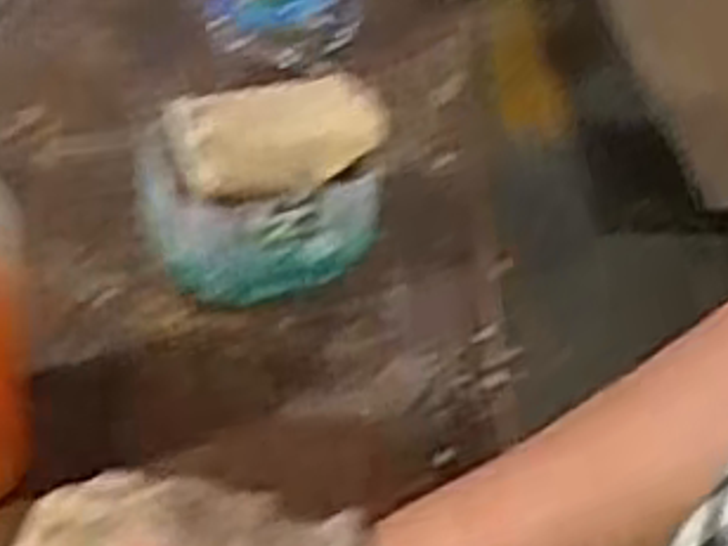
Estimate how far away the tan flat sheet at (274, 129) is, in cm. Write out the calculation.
Opposite edges: (170, 155), (389, 122)
Actual span ≈ 10.0 cm
Span in pixels = √((389 − 170)² + (155 − 122)²) = 221 px
Focal length ≈ 1440 px
Distance = focal length × actual span ÷ span in pixels = 1440 × 10.0 ÷ 221 = 65.2 cm
